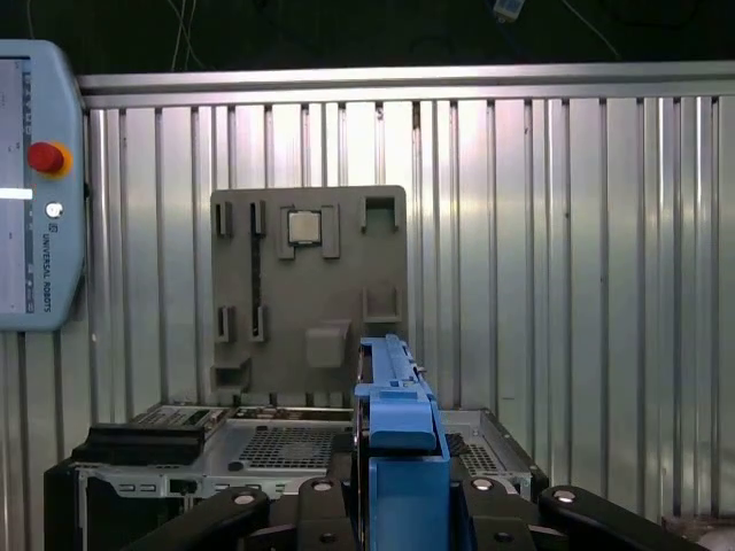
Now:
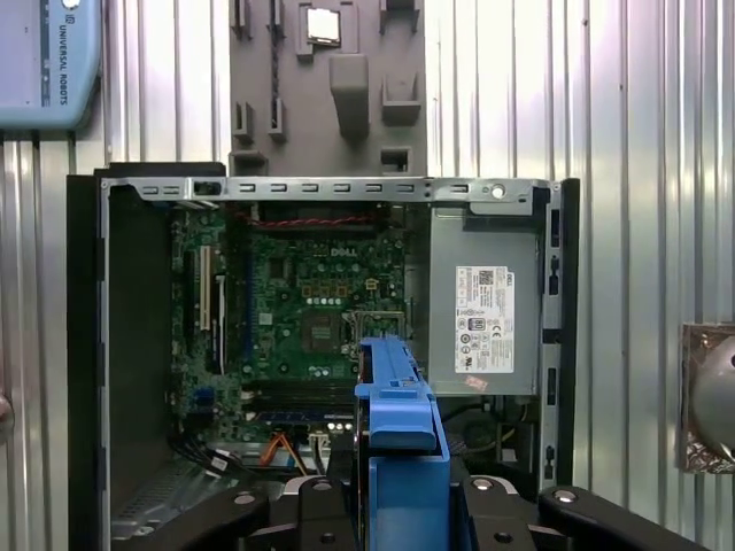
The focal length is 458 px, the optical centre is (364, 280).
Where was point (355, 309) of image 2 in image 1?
hidden
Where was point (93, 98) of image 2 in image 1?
[78, 293]
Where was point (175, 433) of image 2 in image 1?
out of view
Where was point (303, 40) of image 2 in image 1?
[284, 243]
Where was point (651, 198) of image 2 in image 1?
[630, 392]
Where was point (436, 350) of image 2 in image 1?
out of view
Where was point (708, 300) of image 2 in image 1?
[686, 492]
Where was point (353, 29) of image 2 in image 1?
[334, 230]
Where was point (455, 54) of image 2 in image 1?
[436, 249]
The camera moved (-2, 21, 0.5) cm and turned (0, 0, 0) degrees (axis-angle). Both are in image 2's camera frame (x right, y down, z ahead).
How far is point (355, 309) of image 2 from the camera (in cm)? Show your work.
Same point in image 1: hidden, so can't triangulate
Depth ≈ 47.1 cm
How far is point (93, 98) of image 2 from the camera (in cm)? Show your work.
Same point in image 1: (78, 293)
Lens distortion: small
With the camera's turn undone = (78, 293) rotated by (0, 0, 0) degrees = (78, 293)
Shift in y = 293 − 98 = 195 px
Pixels from centre = 293 − 280 = 13 px
Depth = (focal length × move down − pixels from centre × move ahead) ÷ shift = (458 × 21 − 13 × 0.5) ÷ 195 = (9618 − 6.5) ÷ 195 = 9611.5 ÷ 195 = 49.3 cm
